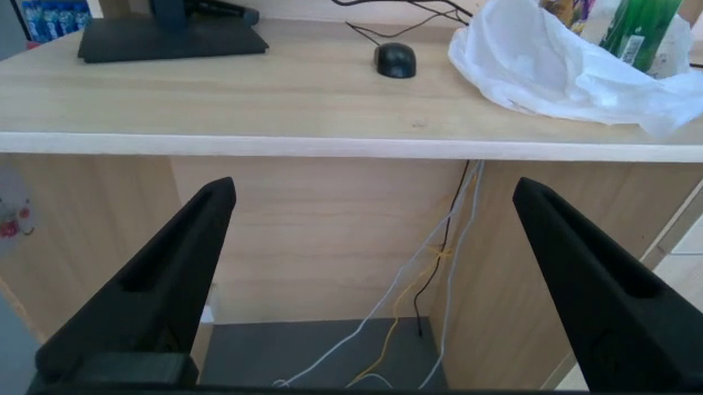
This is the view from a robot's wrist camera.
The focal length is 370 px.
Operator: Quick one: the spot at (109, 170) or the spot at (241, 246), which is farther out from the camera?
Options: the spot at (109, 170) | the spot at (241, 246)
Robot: the spot at (241, 246)
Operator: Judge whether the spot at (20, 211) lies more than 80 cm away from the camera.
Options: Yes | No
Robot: No
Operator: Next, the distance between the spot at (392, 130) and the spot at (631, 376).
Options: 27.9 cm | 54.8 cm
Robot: 27.9 cm
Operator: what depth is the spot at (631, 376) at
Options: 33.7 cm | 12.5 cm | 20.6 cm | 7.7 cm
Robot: 7.7 cm
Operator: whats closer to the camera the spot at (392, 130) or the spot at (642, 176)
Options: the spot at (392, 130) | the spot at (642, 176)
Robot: the spot at (392, 130)
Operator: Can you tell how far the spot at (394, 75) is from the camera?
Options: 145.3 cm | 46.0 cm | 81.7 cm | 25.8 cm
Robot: 46.0 cm
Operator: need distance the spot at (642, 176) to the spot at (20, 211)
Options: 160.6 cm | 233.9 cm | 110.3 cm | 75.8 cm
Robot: 75.8 cm
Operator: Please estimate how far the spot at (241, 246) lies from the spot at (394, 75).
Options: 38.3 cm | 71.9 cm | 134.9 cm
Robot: 71.9 cm
